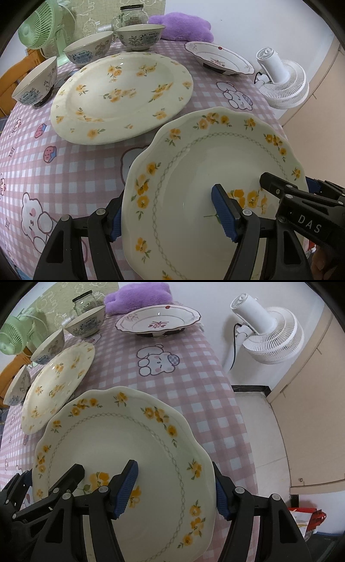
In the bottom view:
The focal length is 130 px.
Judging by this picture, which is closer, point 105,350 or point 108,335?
point 105,350

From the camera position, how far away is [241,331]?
328 mm

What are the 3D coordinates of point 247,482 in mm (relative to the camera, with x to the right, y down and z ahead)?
(81, 57, 117)

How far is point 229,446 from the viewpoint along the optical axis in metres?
0.13

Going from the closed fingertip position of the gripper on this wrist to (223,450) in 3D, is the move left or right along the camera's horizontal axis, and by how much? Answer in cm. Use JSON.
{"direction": "right", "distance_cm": 5.3}

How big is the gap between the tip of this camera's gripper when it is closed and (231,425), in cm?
7.9

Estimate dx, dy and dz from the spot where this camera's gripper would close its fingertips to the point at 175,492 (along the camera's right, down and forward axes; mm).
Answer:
(3, 16, -26)

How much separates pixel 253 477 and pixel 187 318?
1.026ft

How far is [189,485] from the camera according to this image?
0.10 m

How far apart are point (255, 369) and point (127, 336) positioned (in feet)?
2.93

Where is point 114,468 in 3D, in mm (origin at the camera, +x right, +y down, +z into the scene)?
(-57, 39, 122)

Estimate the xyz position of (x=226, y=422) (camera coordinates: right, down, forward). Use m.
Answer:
(0.063, -0.008, 0.142)

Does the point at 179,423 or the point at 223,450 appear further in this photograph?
the point at 223,450

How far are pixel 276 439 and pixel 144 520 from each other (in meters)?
1.16

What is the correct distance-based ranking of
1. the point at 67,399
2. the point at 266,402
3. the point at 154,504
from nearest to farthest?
1. the point at 154,504
2. the point at 67,399
3. the point at 266,402

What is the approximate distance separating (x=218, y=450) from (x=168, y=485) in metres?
0.06

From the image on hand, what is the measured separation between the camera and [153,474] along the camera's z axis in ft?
0.38

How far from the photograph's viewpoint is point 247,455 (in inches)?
5.01

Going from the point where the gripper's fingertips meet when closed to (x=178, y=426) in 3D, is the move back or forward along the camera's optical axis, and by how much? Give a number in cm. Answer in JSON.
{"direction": "back", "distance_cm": 2.2}

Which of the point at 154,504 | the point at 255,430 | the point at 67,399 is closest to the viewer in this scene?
the point at 154,504

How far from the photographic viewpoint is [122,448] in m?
0.13

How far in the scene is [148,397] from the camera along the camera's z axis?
0.390ft

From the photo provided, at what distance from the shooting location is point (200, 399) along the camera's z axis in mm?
154

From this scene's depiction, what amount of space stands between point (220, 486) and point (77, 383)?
193 millimetres

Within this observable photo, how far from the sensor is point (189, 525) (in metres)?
0.08

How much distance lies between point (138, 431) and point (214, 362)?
0.499ft
